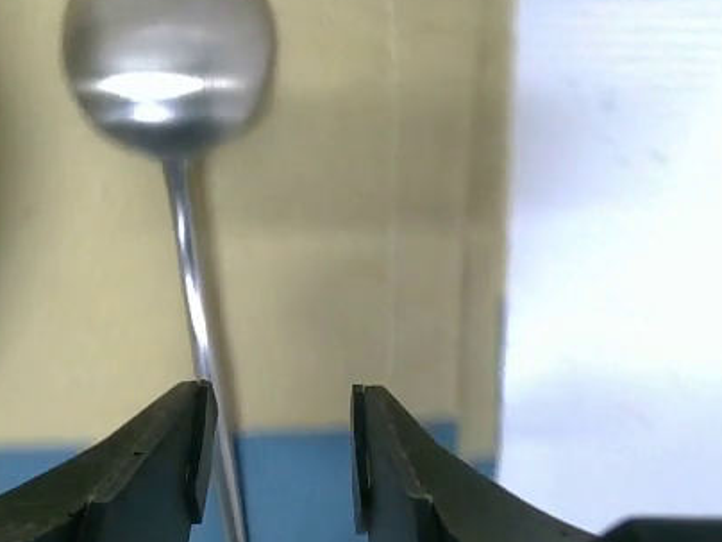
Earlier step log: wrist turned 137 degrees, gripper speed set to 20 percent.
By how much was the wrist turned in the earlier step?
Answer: 137 degrees
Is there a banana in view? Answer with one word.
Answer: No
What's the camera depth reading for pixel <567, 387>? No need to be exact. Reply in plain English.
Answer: It's roughly 220 millimeters from the lens.
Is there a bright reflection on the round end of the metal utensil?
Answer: Yes, its round end has a bright shiny highlight.
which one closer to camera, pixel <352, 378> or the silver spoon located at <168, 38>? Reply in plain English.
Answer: That would be the silver spoon located at <168, 38>.
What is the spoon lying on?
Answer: The spoon is lying on a tan and blue surface.
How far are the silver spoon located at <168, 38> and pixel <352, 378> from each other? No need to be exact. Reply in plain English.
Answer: They're about 105 millimeters apart.
